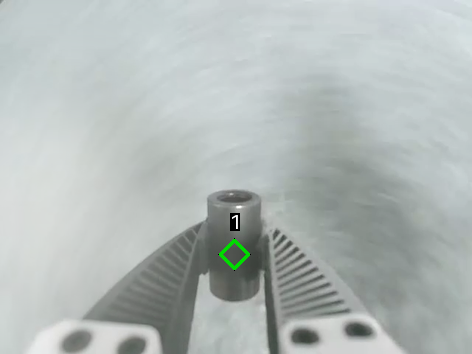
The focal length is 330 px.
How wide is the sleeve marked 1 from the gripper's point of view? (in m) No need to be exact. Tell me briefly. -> Around 0.02 metres, I'd say.
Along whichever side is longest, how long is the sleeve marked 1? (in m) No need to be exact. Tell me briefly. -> Around 0.04 metres, longest side.
